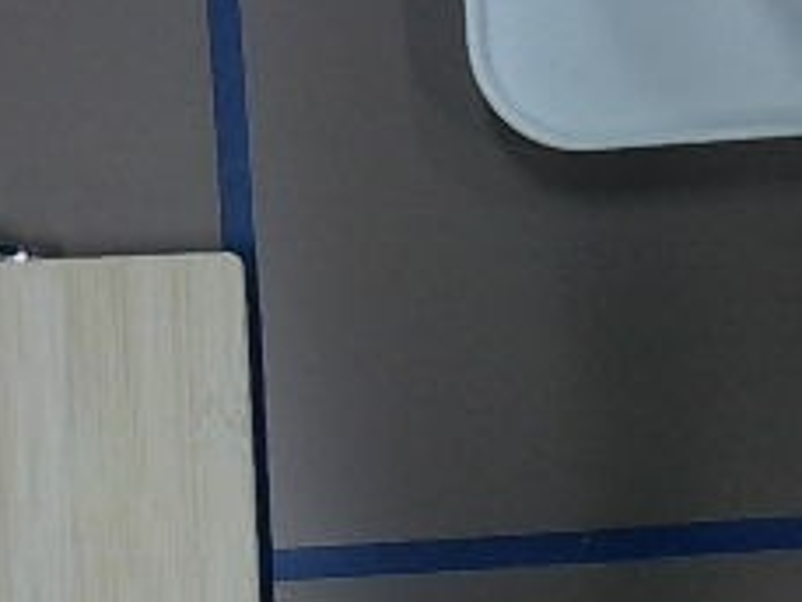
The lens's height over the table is 491 mm.
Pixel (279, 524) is 0 mm above the table.
